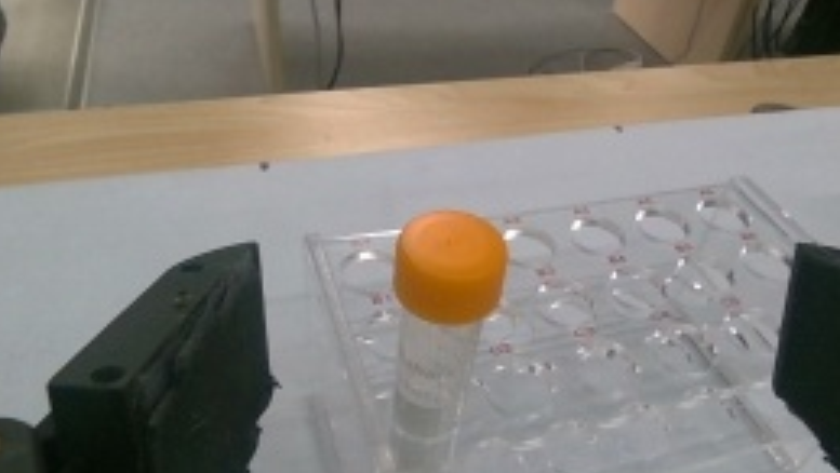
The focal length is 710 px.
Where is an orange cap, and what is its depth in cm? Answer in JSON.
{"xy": [452, 251], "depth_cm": 12.7}
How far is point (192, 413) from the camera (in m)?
0.073
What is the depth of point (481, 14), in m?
2.161
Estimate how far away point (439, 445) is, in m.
0.155
